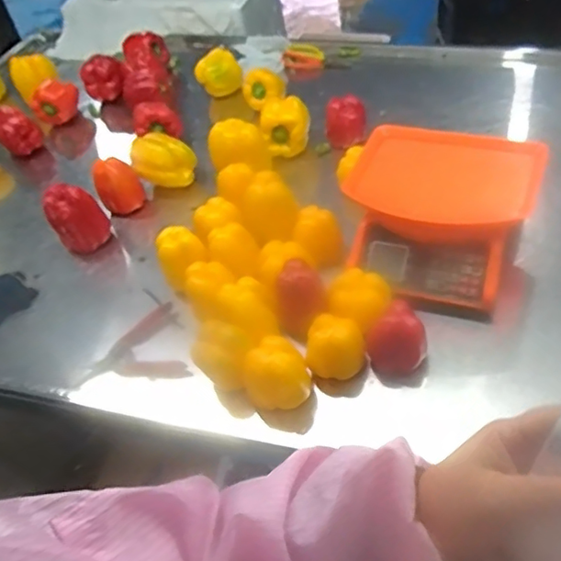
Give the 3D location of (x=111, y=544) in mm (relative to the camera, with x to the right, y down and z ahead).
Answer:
(-91, 145, 316)

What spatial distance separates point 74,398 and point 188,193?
484mm

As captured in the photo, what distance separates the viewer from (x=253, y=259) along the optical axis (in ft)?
3.018

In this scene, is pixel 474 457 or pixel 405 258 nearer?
pixel 474 457

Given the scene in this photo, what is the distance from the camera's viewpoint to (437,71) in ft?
4.252

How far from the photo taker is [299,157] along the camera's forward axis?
3.785 ft

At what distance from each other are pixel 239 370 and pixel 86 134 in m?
0.862

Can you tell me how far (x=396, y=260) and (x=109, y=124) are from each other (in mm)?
849

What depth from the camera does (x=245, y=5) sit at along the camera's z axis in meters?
1.612

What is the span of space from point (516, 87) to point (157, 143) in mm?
721

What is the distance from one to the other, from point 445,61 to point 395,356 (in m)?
0.849

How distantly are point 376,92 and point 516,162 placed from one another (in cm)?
52.8

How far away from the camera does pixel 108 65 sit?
4.633 ft

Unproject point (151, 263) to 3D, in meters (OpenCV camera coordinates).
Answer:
(-0.207, -0.020, 1.040)

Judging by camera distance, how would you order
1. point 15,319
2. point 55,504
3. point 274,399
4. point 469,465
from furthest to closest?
point 15,319 > point 274,399 > point 55,504 > point 469,465

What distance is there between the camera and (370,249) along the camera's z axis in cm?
85.4

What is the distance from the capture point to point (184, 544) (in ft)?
1.074

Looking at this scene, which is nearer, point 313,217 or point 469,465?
point 469,465

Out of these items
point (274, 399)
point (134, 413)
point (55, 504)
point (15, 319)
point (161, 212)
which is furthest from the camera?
point (161, 212)

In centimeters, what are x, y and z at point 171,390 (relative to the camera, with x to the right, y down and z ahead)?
(-15.1, 16.2, 84.7)

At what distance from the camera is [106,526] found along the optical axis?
32.2cm

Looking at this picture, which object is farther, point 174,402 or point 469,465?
point 174,402

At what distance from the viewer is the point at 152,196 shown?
1155mm
